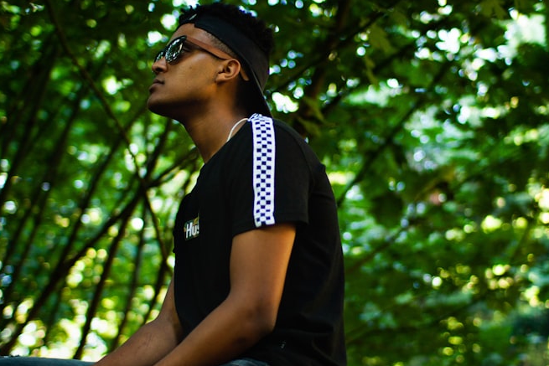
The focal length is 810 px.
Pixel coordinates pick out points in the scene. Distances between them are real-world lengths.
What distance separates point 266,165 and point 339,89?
2.21 meters

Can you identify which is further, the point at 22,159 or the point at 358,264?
the point at 358,264

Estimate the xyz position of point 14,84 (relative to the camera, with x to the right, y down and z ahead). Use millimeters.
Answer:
(-1522, -579, 4775)

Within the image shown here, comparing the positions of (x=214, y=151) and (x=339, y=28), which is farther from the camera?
(x=339, y=28)

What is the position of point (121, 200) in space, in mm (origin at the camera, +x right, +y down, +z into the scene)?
(-914, 106, 4860)

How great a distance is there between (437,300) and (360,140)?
315 inches

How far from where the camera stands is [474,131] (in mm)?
5043

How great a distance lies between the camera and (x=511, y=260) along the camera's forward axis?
5362 millimetres

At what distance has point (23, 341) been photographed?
6530 millimetres

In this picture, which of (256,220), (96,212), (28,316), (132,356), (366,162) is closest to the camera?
(256,220)

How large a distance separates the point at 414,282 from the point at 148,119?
2.06m

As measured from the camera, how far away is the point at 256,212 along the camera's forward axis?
1984 mm

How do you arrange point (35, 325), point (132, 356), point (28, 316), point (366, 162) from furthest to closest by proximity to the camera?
1. point (35, 325)
2. point (366, 162)
3. point (28, 316)
4. point (132, 356)

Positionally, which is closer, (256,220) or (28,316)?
(256,220)

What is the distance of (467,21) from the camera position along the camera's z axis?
4.37 metres

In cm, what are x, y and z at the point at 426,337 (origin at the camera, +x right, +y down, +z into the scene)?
(102, 103, 540)

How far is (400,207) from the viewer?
5161 mm

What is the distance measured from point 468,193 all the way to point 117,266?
3.32 metres

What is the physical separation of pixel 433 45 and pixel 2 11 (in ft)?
7.16

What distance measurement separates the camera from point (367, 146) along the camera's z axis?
16.8 feet

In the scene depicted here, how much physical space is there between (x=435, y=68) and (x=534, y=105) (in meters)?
0.64

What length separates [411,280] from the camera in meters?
5.40

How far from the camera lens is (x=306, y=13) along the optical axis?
3916 mm
